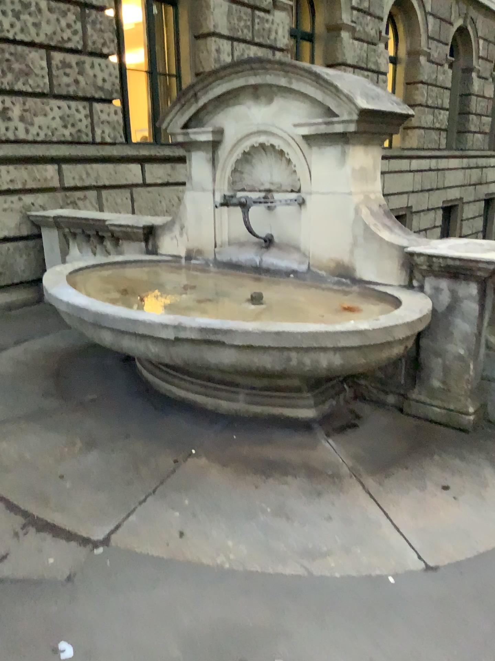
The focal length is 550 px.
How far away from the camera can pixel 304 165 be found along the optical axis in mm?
3701

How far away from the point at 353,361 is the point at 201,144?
2.34 meters

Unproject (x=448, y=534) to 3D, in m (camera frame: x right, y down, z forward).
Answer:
(0.88, 0.92, 2.38)

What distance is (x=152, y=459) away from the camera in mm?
3012

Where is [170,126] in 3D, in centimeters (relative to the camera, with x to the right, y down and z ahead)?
(-59, -152, 422)

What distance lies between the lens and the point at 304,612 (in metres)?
1.99

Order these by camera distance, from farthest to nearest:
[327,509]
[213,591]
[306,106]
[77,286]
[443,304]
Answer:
[77,286], [306,106], [443,304], [327,509], [213,591]

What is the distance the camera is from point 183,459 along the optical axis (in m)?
3.01

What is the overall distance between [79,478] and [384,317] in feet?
5.87

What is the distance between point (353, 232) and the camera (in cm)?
358

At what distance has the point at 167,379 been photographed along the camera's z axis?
144 inches

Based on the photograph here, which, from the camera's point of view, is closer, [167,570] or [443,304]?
[167,570]

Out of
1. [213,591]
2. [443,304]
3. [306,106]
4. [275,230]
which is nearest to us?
[213,591]

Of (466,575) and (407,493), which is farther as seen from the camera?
(407,493)

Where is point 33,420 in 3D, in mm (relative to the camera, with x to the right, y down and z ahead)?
(-1369, 627, 3506)

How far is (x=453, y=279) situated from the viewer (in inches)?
125

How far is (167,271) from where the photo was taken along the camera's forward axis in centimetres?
475

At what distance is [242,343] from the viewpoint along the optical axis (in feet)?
8.91

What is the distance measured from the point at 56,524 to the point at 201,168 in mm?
2867

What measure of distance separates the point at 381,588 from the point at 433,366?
1591mm

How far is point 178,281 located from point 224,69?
1716 mm

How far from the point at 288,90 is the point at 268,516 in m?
2.66
